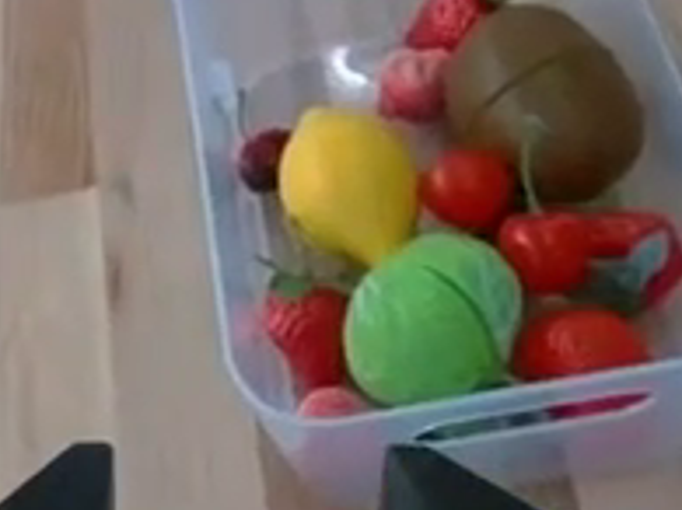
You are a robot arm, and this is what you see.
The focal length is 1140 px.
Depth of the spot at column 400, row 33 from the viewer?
Approximately 42.3 centimetres.
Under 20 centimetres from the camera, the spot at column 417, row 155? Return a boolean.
false
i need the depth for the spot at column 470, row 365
It's about 31.1 centimetres away.
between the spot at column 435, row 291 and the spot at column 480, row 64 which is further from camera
The spot at column 480, row 64 is the farther one.
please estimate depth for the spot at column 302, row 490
33.5 centimetres or so.
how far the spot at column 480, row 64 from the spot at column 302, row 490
Just about 14.0 centimetres.
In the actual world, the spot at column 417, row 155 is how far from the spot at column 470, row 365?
Straight line: 9.4 centimetres.
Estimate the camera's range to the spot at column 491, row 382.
31.7 centimetres.
